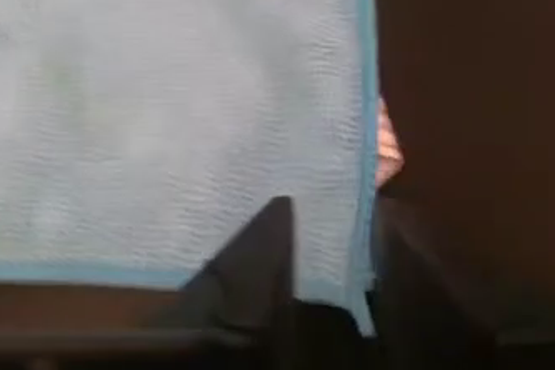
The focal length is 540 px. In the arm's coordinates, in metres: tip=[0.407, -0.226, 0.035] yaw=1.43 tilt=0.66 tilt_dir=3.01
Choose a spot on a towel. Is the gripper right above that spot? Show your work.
Towel: at (60, 10)
Spot straight below the gripper: (328, 238)
Error right in the picture ≈ -0.077 m
Error up in the picture ≈ 0.066 m
Picture right, in the arm's axes = (cos(yaw), sin(yaw)) = (cos(1.43), sin(1.43)) = (0.140, 0.990)
Picture up, in the arm's axes = (-sin(yaw), cos(yaw)) = (-0.990, 0.140)
Move = error right × picture right + error up × picture up = -0.077 × (0.140, 0.990) + 0.066 × (-0.990, 0.140) = (-0.076, -0.067) m
New position = tip + move = (0.407, -0.226) + (-0.076, -0.067) = (0.331, -0.293) m
Length of the move = √((-0.076)² + (-0.067)²) = 0.101 m
Lined up (within 0.02 m)? 0.101 ≥ 0.02, so no
